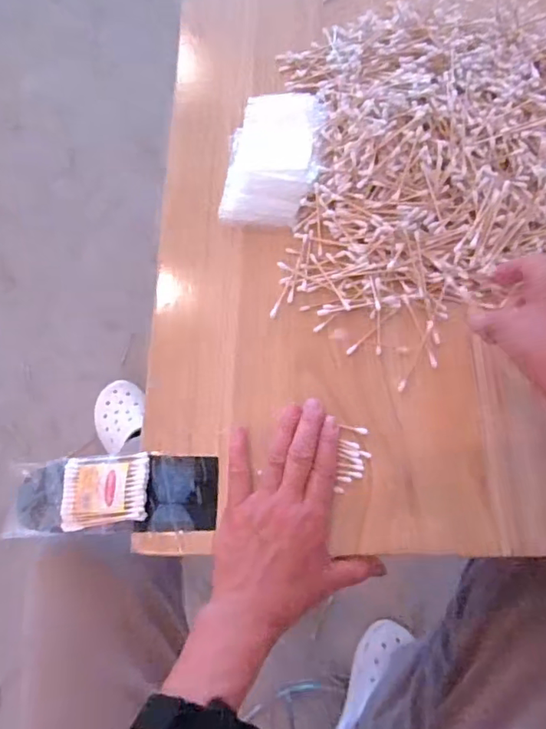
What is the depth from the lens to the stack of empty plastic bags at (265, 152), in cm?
54.2
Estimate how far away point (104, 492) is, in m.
0.42
